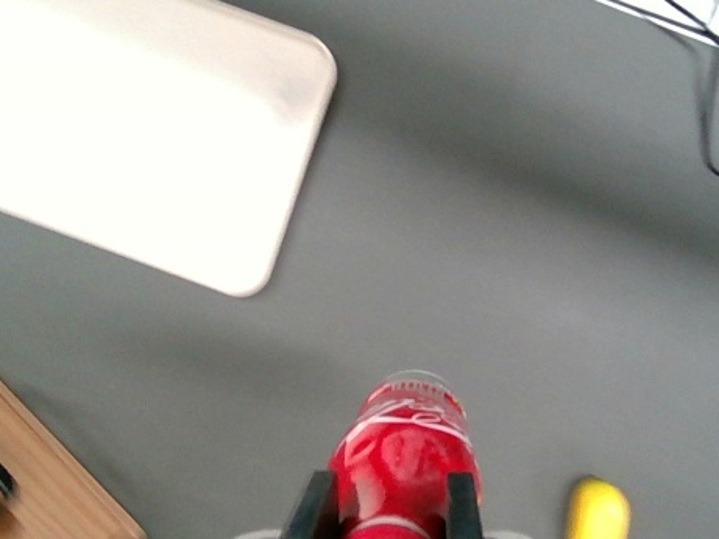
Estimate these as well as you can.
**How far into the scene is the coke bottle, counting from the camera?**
around 13 cm

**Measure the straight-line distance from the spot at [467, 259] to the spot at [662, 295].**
around 20 cm

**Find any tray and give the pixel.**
[119, 142]

